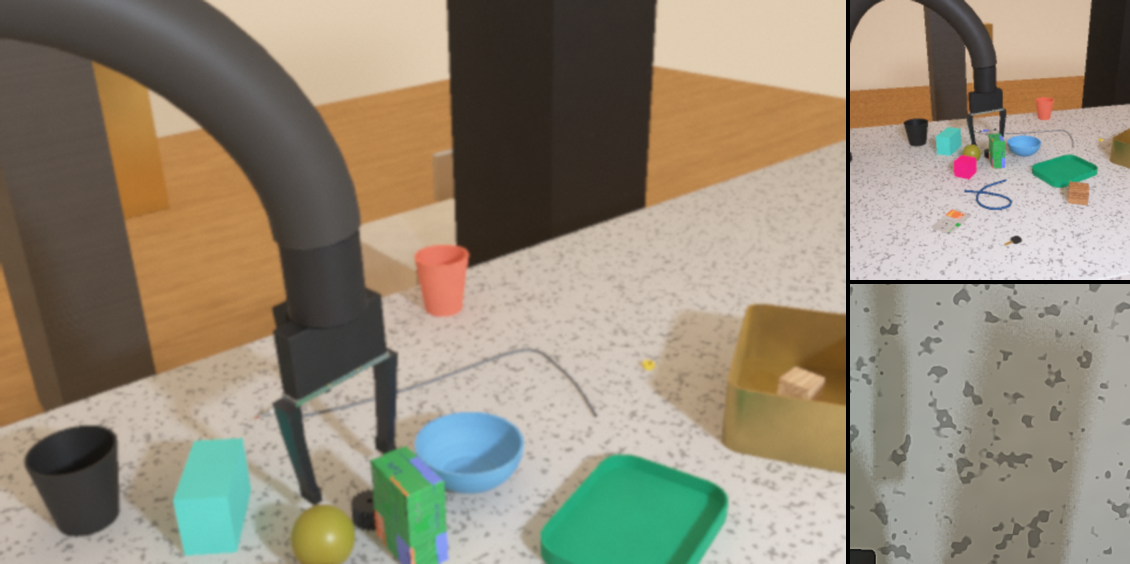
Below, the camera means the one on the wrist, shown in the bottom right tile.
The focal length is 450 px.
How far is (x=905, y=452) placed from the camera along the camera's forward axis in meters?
0.17

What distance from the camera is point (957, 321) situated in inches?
6.35

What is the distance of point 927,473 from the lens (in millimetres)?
167

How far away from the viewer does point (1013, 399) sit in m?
0.16

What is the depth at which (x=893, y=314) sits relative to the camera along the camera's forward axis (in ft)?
0.54

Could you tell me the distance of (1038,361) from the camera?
0.526ft
